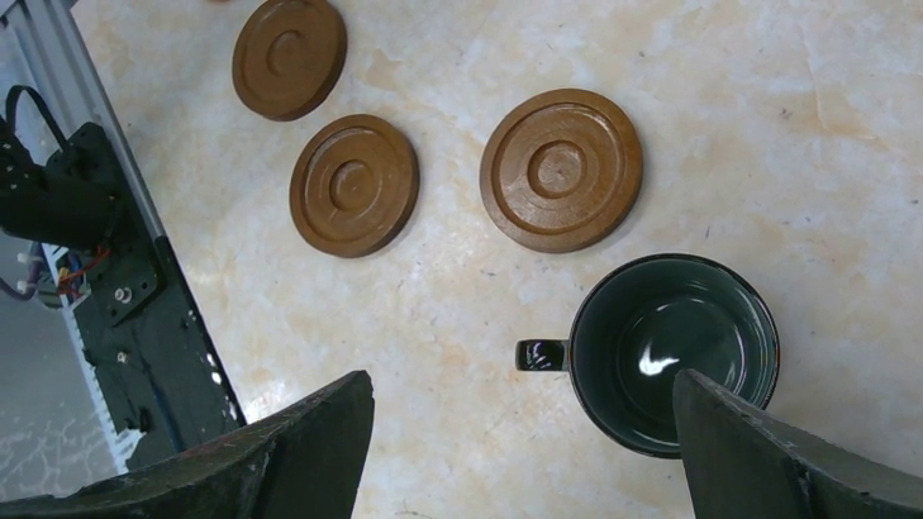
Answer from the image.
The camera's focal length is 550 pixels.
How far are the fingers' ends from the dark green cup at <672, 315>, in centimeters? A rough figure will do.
18
